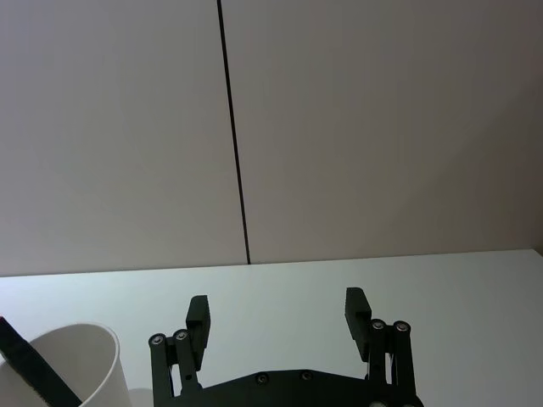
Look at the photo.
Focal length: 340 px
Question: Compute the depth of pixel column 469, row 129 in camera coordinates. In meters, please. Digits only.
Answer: 0.405

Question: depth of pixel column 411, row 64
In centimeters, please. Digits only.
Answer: 37.1

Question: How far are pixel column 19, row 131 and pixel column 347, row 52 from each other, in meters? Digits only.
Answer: 0.411

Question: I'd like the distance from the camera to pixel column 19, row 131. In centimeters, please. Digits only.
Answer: 41.6

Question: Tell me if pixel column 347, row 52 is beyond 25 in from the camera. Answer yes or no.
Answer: No.

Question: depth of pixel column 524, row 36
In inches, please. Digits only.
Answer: 13.9

